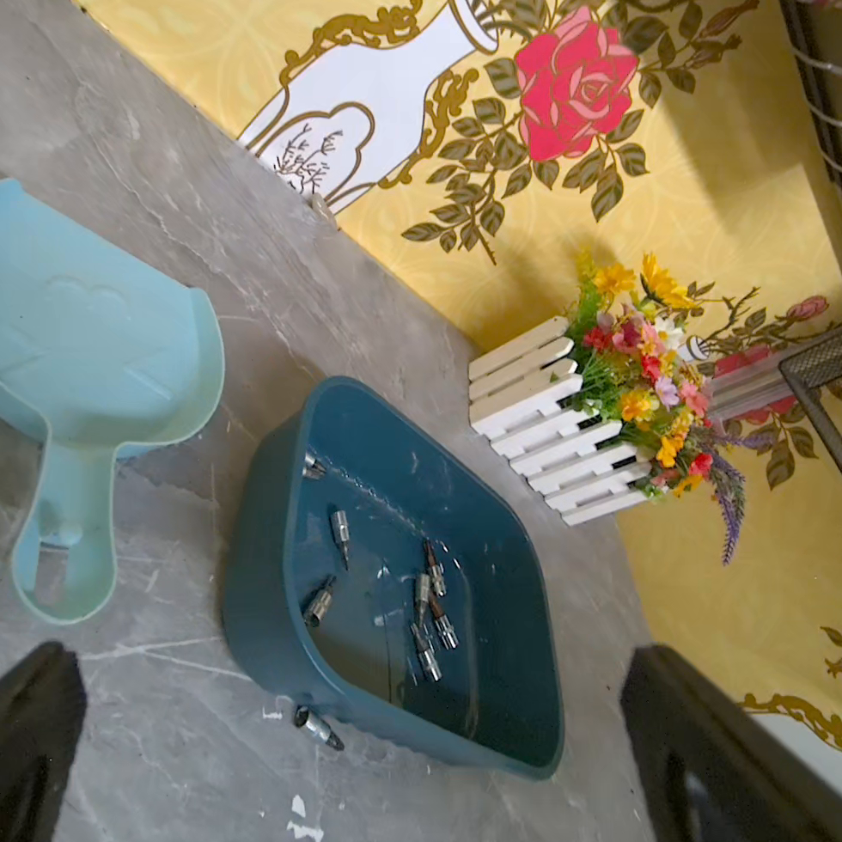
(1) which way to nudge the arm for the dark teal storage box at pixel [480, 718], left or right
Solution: right
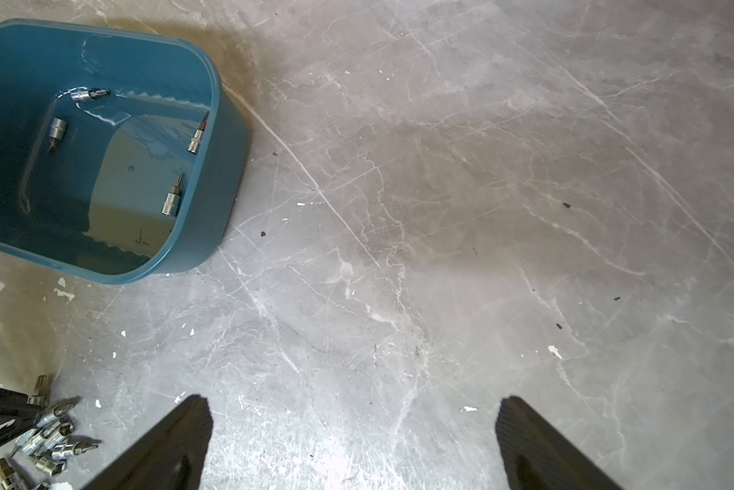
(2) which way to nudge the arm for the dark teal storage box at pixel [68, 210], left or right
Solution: left
